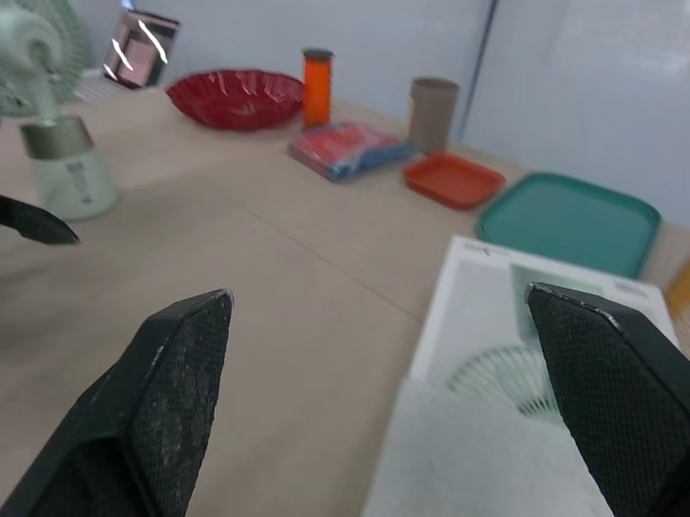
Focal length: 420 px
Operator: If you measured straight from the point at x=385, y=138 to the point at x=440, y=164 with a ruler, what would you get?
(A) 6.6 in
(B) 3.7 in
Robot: (B) 3.7 in
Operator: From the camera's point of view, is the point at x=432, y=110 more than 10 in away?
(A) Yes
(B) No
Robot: (A) Yes
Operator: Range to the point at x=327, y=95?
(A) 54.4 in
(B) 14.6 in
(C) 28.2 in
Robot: (C) 28.2 in
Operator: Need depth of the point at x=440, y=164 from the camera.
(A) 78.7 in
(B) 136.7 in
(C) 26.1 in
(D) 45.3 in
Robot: (C) 26.1 in
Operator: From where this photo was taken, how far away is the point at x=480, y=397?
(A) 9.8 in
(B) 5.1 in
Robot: (A) 9.8 in
